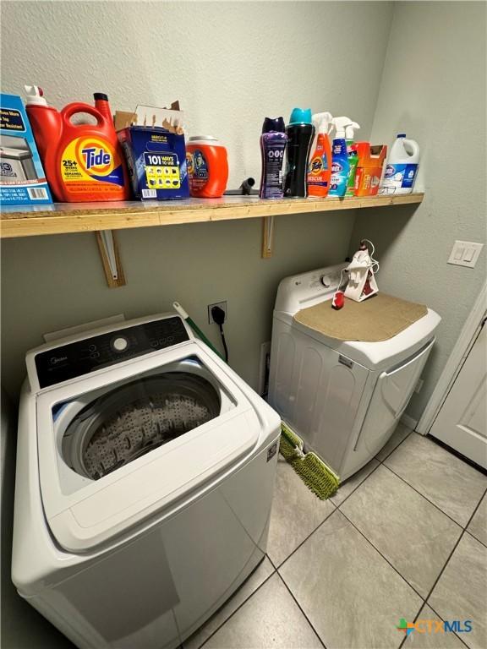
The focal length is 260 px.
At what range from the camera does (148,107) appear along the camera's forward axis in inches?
29.5

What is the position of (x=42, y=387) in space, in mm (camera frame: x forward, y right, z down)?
(825, -637, 200)

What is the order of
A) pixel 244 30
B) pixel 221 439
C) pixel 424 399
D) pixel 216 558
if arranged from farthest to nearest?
pixel 424 399
pixel 244 30
pixel 216 558
pixel 221 439

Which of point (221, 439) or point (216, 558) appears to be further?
point (216, 558)

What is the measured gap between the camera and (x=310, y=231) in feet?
5.08

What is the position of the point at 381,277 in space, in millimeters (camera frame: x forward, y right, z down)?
(1704, 905, -307)

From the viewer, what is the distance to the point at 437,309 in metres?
1.49

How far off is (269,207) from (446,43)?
125cm

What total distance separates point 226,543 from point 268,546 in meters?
0.59

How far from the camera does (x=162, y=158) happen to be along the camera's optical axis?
79 cm

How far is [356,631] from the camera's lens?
1003 mm

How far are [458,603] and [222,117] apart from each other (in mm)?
2232

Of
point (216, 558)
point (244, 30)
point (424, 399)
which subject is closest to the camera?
point (216, 558)

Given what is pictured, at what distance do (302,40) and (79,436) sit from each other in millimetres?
1800

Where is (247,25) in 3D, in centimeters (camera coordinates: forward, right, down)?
(100, 1, -114)

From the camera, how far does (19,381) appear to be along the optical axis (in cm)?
98

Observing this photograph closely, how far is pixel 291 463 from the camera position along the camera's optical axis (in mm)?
1573

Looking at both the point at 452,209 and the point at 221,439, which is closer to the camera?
the point at 221,439

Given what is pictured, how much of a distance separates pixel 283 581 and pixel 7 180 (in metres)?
1.71

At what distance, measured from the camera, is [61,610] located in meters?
0.54

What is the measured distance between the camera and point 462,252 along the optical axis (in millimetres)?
1333

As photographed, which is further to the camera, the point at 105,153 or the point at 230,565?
the point at 230,565

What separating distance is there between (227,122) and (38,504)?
54.6 inches
